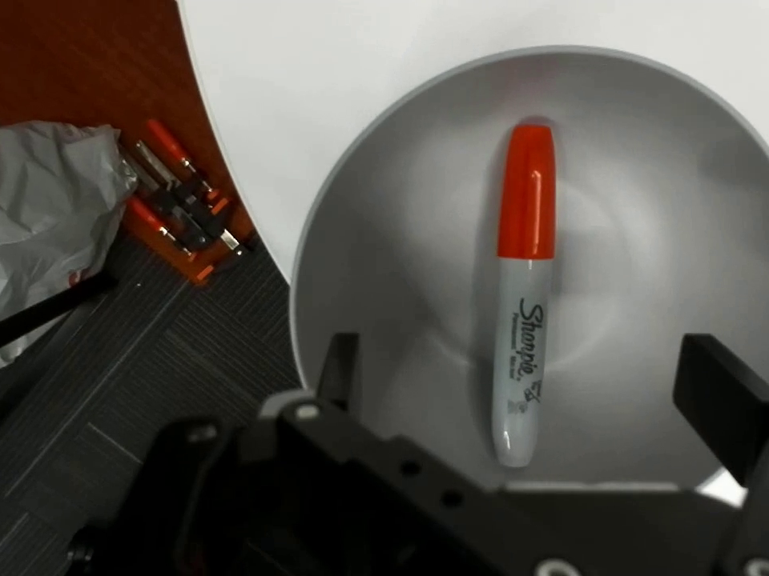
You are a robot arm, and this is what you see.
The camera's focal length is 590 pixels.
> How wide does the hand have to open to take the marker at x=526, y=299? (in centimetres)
2 centimetres.
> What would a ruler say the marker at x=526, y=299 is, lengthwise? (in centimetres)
14 centimetres.
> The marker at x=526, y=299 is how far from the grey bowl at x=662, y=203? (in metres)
0.07 metres.
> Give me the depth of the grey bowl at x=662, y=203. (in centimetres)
23 centimetres.
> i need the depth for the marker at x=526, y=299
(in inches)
9 inches.
